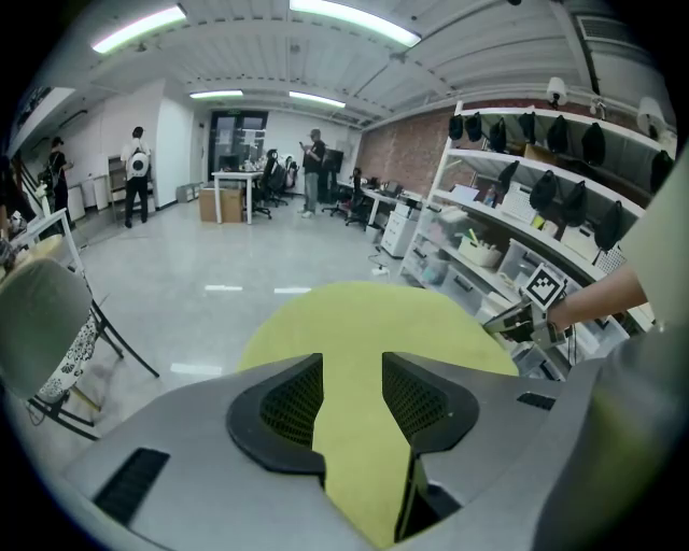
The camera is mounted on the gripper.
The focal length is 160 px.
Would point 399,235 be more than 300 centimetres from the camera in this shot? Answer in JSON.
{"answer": false}
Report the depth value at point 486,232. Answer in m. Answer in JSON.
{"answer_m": 1.32}
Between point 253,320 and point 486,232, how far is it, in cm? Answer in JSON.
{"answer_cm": 213}
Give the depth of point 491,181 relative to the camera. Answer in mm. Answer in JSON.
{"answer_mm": 1271}
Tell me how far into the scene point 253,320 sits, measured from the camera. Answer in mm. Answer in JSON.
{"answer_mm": 943}
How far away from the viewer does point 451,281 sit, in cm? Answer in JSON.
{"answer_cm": 126}
